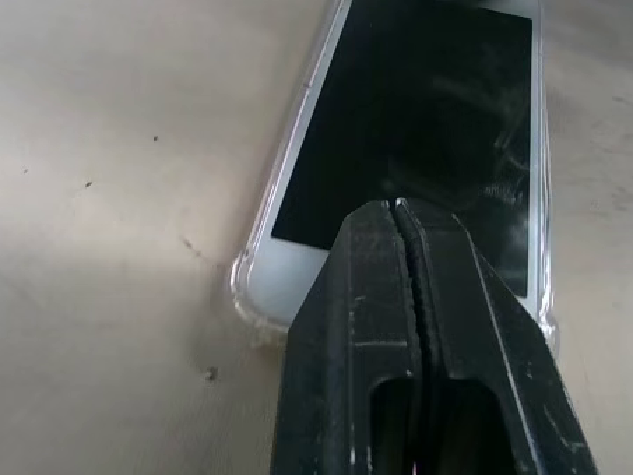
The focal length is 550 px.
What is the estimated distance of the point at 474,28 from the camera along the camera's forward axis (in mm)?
146

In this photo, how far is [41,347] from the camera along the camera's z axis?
3.75 inches

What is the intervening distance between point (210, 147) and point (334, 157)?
0.03 m

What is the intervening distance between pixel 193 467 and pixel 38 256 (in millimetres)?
47

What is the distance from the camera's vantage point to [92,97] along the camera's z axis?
0.12 meters

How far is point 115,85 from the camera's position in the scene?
0.409 ft

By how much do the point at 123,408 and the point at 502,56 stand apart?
4.83 inches

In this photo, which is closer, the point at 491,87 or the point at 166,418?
the point at 166,418

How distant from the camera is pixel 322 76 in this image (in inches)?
5.14

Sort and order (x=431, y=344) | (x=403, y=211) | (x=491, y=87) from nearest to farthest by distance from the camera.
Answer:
(x=431, y=344)
(x=403, y=211)
(x=491, y=87)

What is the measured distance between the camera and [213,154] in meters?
0.12

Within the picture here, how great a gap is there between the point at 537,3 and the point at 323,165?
0.318 feet

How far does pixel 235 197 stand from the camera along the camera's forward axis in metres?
0.12

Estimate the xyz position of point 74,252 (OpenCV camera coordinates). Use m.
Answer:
(-0.045, 0.003, 0.104)

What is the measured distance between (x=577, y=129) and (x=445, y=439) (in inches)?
4.12

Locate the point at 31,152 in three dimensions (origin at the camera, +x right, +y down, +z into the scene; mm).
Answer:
(-58, -17, 113)

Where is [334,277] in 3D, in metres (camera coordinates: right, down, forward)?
(0.002, 0.005, 0.072)

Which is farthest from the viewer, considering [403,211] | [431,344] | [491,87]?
[491,87]

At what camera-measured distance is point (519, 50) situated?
0.15 metres

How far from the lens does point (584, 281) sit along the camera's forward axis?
11.4cm

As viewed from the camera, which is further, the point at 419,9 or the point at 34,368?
the point at 419,9

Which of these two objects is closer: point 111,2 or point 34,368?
point 34,368
